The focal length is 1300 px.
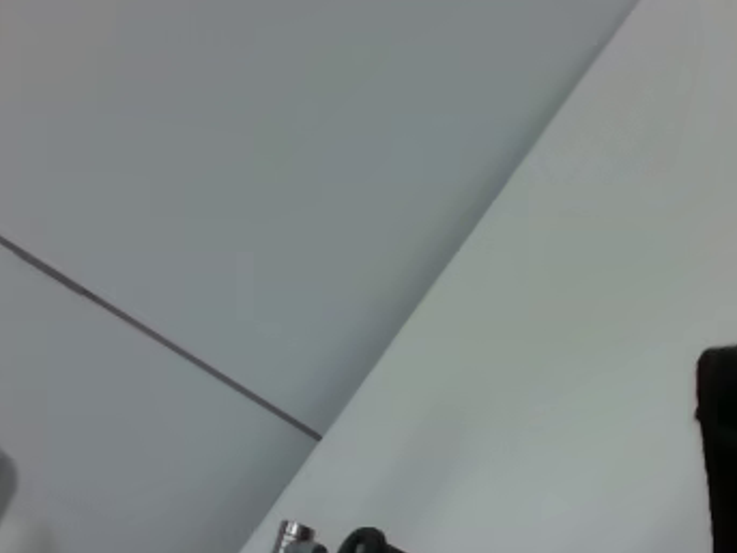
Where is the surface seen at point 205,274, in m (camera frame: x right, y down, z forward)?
(-0.101, -0.001, 0.808)

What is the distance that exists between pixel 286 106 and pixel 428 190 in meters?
0.11

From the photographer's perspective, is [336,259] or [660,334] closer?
[660,334]

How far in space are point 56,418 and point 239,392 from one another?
114 mm

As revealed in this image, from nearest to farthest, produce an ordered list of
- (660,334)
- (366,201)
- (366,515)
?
(660,334), (366,515), (366,201)

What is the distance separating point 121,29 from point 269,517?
30.3cm

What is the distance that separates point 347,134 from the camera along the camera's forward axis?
2.673 ft

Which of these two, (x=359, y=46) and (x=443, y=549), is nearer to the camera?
(x=443, y=549)

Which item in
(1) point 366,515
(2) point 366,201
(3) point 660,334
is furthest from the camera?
(2) point 366,201

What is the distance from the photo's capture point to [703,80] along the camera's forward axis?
689mm

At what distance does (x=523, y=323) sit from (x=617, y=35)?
0.22 metres

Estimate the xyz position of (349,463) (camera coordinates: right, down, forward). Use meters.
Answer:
(-0.011, 0.108, 0.750)

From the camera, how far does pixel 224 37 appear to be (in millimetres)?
773

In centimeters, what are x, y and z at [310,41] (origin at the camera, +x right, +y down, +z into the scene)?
(-3.5, -14.2, 79.1)

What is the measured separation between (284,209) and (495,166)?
0.474 ft

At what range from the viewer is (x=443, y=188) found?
84.6 cm

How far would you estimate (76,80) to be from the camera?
75.0cm

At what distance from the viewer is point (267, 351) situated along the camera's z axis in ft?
2.75

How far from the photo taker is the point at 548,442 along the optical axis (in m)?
0.61

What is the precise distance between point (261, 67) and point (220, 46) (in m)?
0.03

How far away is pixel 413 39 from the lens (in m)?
0.81

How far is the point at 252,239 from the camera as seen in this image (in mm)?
813

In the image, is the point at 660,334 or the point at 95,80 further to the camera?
the point at 95,80
